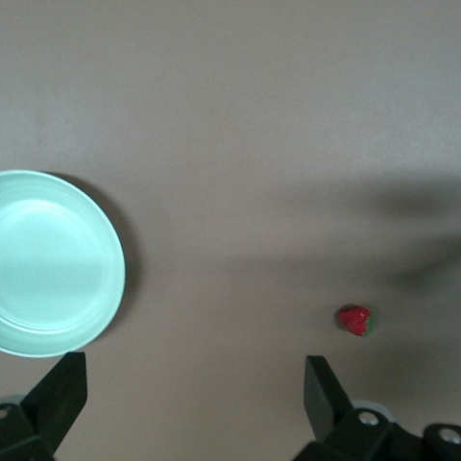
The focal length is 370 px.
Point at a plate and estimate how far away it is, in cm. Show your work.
Position in the image: (29, 258)
Edge pixels: (28, 170), (28, 355)
Size in pixels = 355 − 170 = 185 px
Real size ≈ 19.8 cm
Distance = focal length × real size ÷ size in pixels = 370 × 19.8 ÷ 185 = 39.6 cm
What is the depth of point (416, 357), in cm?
42.8
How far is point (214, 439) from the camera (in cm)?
44.7
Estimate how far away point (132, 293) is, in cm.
41.2
